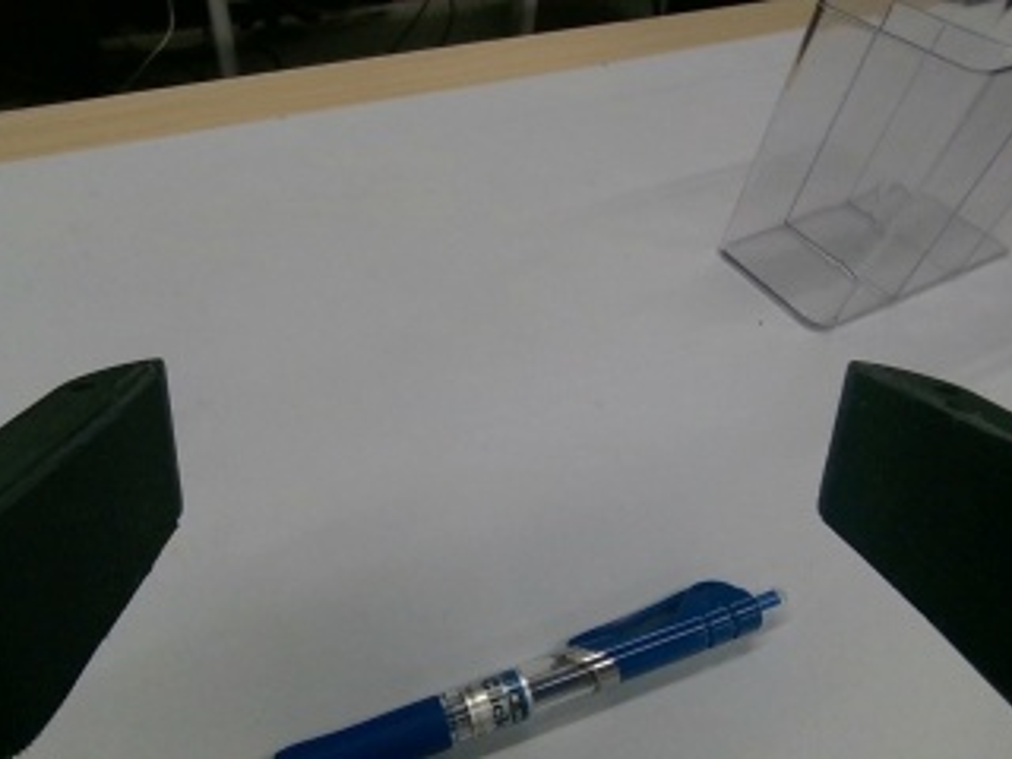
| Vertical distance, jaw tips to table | 3.8 inches |
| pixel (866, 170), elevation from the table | 2.5 inches |
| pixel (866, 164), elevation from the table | 2.6 inches |
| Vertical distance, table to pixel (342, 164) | 0.0 inches |
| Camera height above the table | 7.1 inches |
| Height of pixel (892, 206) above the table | 2.3 inches |
